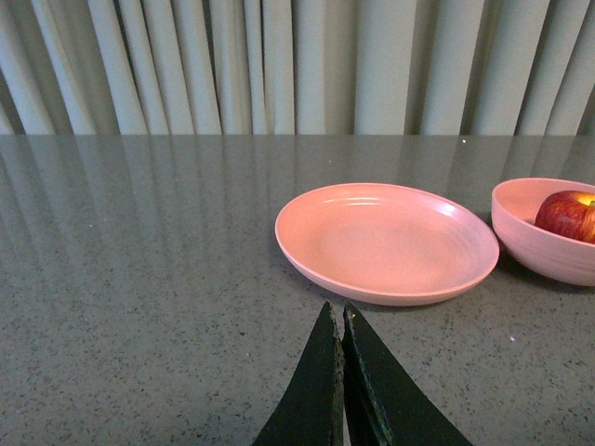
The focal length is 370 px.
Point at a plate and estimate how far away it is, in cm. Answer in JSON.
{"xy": [376, 243], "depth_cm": 35.4}
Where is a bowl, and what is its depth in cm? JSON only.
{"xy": [559, 257], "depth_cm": 27.2}
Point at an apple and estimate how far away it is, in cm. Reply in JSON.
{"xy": [567, 213], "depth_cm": 29.9}
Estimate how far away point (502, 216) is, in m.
0.308
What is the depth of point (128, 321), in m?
0.268
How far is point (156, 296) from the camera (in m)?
0.292
